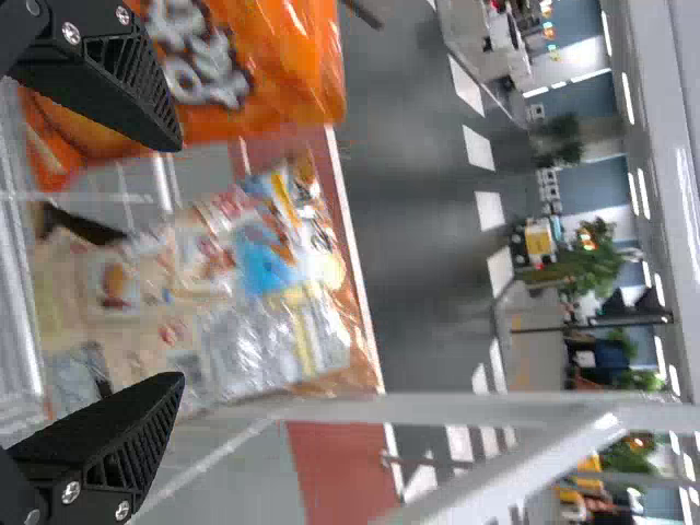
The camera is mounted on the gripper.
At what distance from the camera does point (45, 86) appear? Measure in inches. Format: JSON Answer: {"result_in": 4.6}
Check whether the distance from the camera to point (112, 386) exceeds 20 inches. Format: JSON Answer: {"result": false}
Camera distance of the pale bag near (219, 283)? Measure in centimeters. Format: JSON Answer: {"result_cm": 25.0}
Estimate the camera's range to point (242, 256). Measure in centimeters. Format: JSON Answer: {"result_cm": 25.6}
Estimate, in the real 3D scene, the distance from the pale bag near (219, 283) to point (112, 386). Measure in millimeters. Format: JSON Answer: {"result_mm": 84}
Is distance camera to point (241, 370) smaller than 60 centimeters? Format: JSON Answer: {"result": true}
